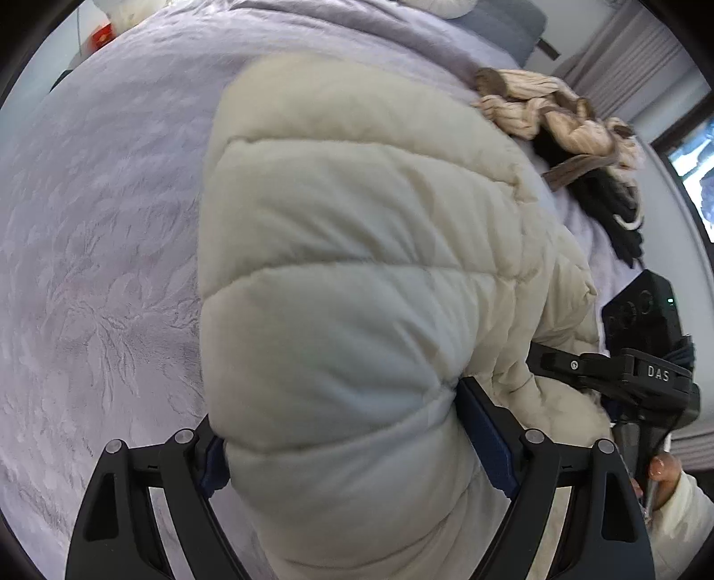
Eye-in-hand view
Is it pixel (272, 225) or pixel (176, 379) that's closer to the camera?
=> Pixel (272, 225)
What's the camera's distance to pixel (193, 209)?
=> 0.182m
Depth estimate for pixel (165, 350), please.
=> 0.145m
